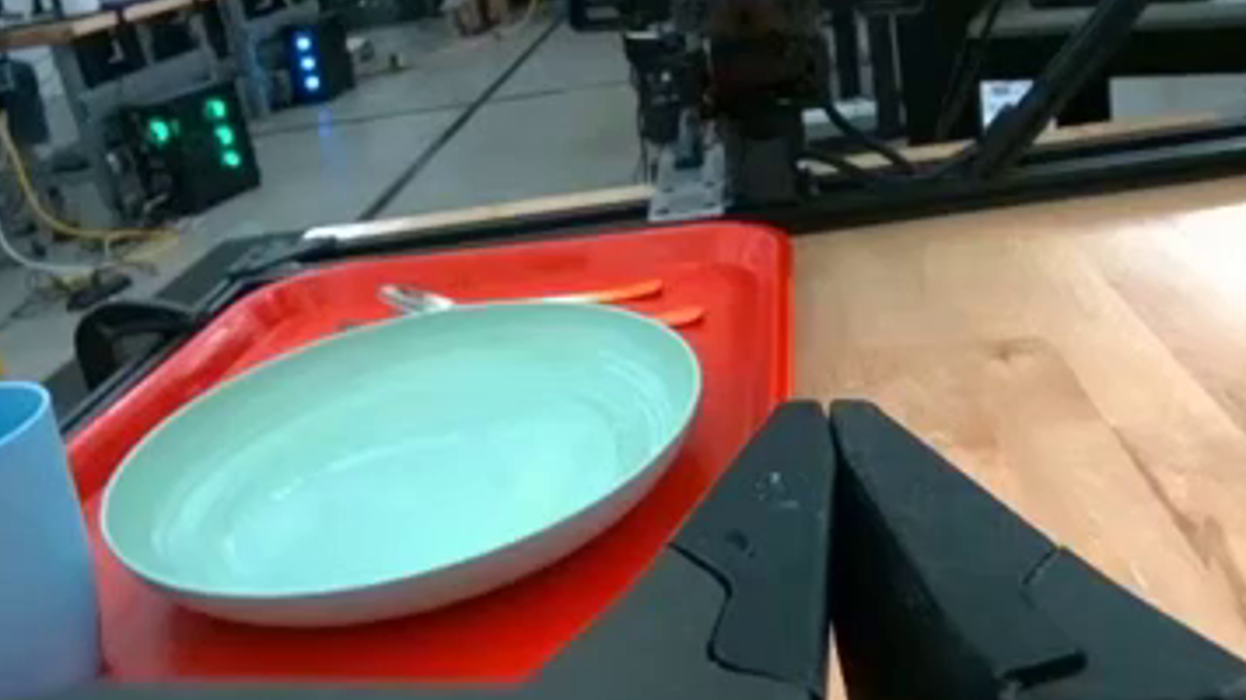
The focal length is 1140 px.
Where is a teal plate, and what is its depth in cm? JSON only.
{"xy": [411, 460], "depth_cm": 51.9}
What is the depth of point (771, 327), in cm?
56.0
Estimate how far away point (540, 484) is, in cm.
47.9
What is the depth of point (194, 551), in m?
0.45
